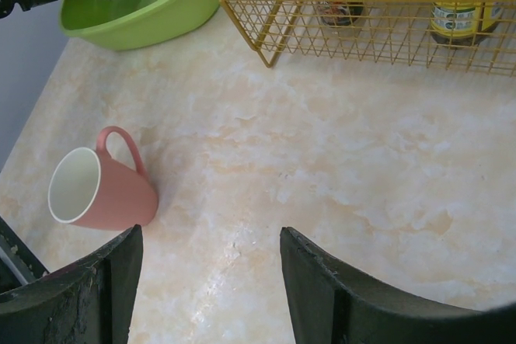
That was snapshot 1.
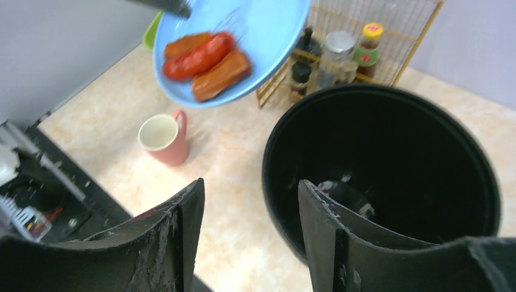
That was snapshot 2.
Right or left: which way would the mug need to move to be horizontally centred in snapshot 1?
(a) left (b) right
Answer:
b
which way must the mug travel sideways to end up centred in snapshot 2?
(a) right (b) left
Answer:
a
